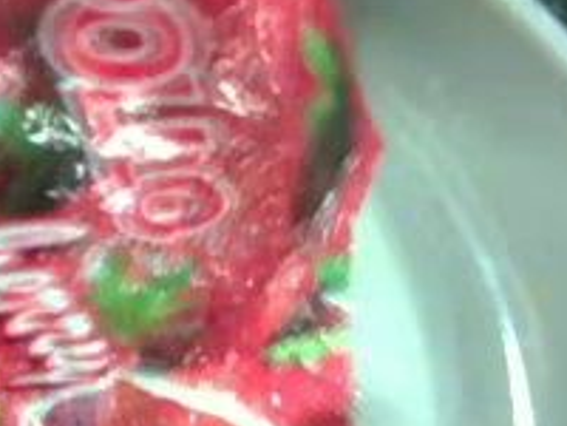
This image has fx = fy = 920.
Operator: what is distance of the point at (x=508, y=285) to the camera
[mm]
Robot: Looks like 113 mm.
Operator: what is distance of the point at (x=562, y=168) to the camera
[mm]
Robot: Looks like 107 mm.
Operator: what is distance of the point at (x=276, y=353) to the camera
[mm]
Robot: Looks like 97 mm.
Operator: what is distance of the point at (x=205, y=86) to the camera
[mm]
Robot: Looks like 83 mm.
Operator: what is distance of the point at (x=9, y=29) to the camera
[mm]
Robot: Looks like 76 mm.
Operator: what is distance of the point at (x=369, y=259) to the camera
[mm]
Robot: Looks like 106 mm.
